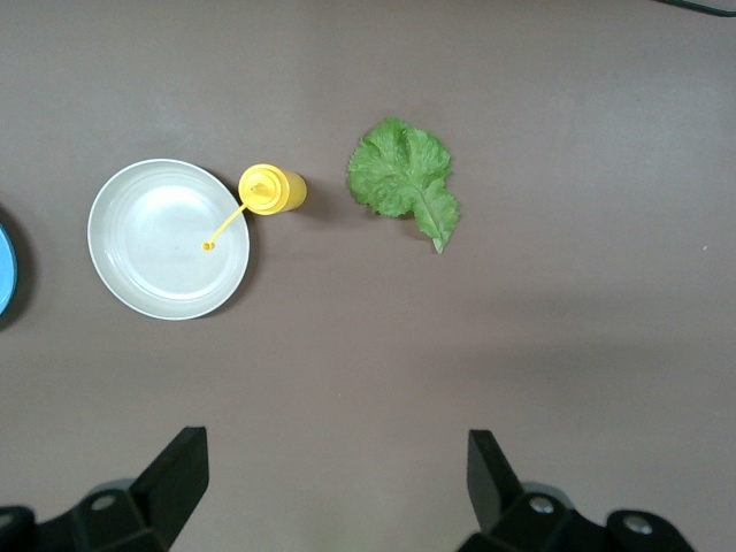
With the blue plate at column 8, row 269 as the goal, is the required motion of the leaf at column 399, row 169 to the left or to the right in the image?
Left.
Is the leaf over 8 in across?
No.
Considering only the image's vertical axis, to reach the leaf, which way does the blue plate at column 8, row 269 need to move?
Up.
